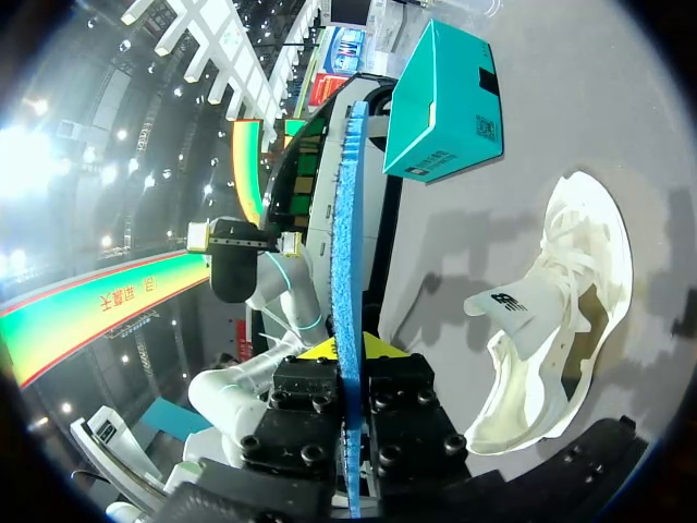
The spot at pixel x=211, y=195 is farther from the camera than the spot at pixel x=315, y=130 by 3.2 meters.
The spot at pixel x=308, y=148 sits 2.5 meters from the camera.
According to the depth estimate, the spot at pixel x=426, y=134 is 0.3 meters from the camera.
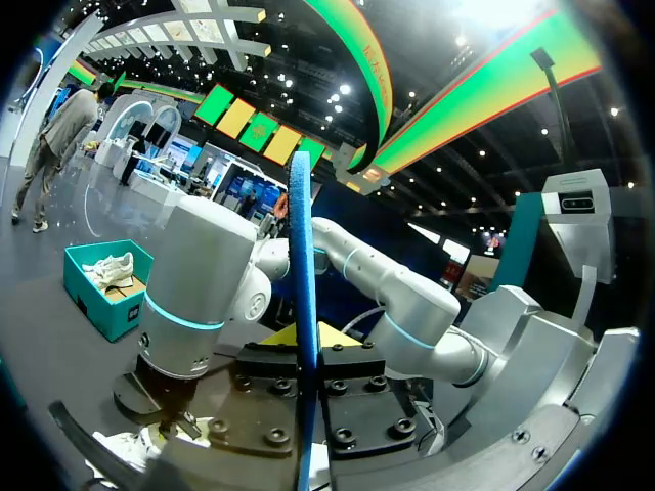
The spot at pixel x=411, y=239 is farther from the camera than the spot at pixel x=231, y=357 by 1.7 meters.
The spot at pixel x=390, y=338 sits 0.3 meters from the camera.
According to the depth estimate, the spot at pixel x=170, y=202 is 4.4 meters from the camera.
